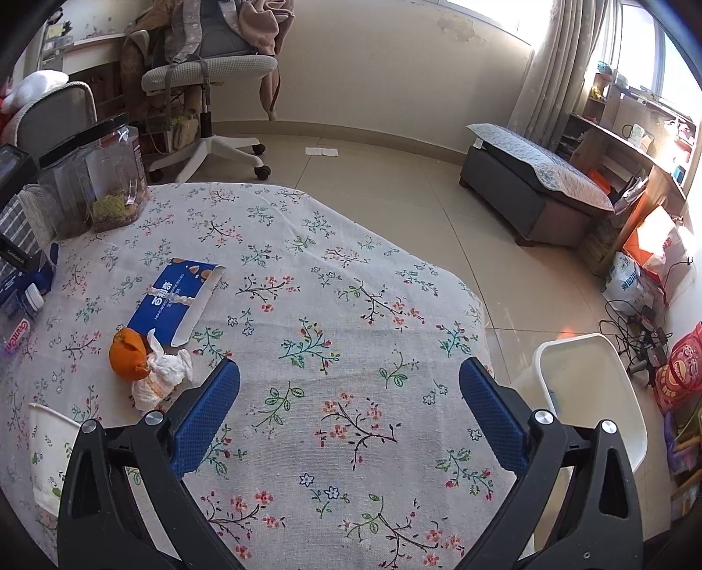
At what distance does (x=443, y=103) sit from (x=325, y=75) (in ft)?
2.42

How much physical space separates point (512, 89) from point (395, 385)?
192.4cm

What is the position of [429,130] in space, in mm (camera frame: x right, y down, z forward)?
(499, -991, 1462)

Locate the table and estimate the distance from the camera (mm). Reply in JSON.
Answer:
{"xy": [351, 307], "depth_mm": 248}

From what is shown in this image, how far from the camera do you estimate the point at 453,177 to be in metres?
1.36

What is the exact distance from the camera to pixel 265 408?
0.553ft

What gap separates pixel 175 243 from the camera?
27.6 centimetres

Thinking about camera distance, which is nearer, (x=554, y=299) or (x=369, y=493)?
(x=369, y=493)

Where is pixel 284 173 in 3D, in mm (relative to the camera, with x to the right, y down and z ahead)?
(-281, -478, 1050)

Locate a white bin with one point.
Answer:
(588, 394)

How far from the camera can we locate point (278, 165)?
3.616 feet

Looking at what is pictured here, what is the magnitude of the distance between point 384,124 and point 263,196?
4.723ft

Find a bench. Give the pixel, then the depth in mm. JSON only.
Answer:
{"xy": [535, 184], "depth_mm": 794}

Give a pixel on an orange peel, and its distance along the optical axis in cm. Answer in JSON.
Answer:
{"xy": [130, 355], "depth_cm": 13.2}

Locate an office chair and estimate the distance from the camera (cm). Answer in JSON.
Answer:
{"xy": [210, 74], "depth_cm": 54.9}

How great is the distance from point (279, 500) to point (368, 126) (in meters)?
1.77

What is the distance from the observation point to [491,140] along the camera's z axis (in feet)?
3.22

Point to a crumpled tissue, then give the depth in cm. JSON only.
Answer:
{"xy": [162, 373], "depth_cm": 15.1}

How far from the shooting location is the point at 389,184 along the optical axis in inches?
43.74

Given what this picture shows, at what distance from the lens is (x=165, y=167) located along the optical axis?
97.5 centimetres

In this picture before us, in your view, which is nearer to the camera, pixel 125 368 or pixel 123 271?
pixel 125 368

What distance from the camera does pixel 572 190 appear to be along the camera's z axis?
0.74 metres

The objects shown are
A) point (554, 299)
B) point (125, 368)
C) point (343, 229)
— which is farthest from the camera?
point (554, 299)
